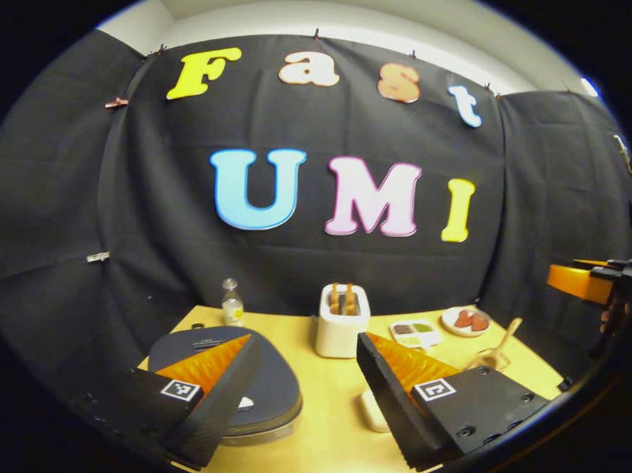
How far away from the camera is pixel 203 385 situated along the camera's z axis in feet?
0.240

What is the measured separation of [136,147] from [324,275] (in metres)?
0.925

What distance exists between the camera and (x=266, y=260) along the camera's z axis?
751 millimetres

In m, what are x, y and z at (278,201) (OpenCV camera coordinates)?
(-0.122, -0.130, 0.721)

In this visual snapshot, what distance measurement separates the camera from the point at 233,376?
0.289ft

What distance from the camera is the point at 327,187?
726mm

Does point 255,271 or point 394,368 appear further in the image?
point 255,271

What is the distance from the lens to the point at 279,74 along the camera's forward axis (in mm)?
621

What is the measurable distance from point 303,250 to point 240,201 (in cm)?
28.3

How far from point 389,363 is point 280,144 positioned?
29.25 inches

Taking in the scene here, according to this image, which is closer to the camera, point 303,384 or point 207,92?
point 303,384

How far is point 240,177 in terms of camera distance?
0.697 meters

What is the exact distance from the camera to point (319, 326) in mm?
529

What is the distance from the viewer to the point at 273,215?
72.7cm

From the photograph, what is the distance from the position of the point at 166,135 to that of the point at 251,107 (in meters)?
0.350

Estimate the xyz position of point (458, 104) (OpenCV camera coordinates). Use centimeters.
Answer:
(65.3, -67.3, 68.4)

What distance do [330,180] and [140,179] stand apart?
709 mm

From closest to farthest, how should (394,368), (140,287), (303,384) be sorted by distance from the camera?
1. (394,368)
2. (303,384)
3. (140,287)

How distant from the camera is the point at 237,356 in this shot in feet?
0.358

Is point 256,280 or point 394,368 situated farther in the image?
point 256,280

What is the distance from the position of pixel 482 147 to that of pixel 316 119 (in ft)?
2.414

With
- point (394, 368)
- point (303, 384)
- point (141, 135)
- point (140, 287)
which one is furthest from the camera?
point (140, 287)

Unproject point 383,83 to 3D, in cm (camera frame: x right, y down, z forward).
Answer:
(27.1, -67.7, 65.2)
